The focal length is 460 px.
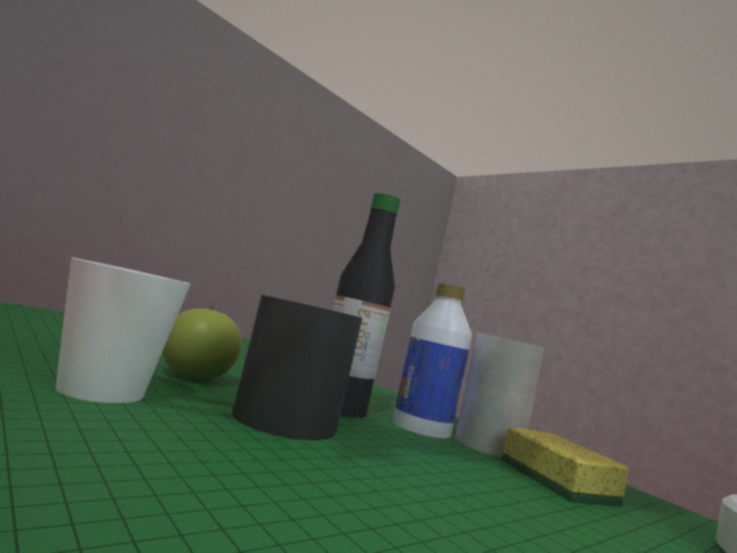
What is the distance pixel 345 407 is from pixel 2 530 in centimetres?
31.2

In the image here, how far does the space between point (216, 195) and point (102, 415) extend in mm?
2659

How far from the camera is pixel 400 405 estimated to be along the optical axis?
47.1 centimetres

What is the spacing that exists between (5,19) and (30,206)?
81.5 centimetres

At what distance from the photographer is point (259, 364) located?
1.159ft

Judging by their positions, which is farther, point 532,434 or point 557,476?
point 532,434

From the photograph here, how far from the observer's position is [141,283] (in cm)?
32.5

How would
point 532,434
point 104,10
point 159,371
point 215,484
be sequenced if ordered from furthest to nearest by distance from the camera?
point 104,10 > point 159,371 > point 532,434 > point 215,484

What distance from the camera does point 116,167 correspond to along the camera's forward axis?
239.0cm

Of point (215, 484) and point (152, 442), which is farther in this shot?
point (152, 442)

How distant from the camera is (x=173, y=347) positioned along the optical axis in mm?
437

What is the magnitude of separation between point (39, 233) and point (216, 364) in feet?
7.437

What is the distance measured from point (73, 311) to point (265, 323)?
133 millimetres

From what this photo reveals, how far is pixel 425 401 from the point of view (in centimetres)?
45.6

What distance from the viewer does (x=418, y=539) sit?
0.227 meters

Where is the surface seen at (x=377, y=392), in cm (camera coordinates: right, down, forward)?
(1.2, 16.3, 64.7)

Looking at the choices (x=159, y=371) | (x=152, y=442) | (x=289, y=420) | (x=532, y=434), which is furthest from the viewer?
(x=159, y=371)

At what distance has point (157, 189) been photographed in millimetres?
2546

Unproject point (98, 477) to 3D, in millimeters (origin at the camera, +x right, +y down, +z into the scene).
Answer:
(-127, 94, 215)

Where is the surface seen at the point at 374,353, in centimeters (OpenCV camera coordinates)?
(0.6, 7.8, 46.7)

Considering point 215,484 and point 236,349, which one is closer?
point 215,484

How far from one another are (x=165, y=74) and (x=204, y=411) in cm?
265.7

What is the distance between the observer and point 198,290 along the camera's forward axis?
276.8 centimetres
